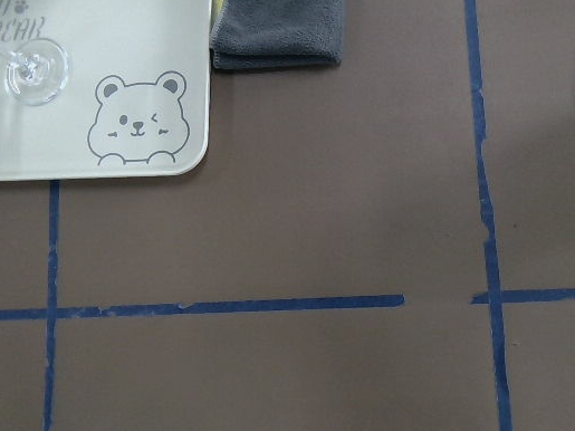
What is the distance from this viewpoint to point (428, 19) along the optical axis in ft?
1.497

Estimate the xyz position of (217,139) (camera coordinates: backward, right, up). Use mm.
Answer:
(-481, -65, 71)

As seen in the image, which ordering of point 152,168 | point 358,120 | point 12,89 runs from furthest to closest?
point 12,89, point 152,168, point 358,120

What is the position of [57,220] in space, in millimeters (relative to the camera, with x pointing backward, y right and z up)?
(-502, -219, -5)

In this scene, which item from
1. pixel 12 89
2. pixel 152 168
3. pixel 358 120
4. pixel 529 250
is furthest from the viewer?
pixel 12 89

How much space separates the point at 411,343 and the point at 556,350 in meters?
0.112

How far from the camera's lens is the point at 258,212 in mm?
463

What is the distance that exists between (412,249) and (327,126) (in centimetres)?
13.2

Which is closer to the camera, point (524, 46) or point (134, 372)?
point (524, 46)

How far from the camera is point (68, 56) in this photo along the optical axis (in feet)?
1.715

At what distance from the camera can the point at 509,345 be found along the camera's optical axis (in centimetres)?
40.5

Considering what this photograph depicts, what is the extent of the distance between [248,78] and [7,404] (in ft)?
1.228

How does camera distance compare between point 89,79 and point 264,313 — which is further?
point 89,79

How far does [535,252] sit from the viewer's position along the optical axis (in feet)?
1.348

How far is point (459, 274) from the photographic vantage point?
421mm

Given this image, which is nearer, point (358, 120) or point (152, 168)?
point (358, 120)

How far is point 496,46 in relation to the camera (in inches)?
17.35

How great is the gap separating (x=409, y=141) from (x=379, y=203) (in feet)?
0.199

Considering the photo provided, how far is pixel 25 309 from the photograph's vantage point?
0.495 meters

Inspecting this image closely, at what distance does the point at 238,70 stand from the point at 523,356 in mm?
350

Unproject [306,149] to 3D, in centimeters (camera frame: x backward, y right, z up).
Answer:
(-46.2, 1.7, 6.0)

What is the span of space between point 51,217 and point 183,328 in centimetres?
17.1

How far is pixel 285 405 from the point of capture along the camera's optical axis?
0.435 meters
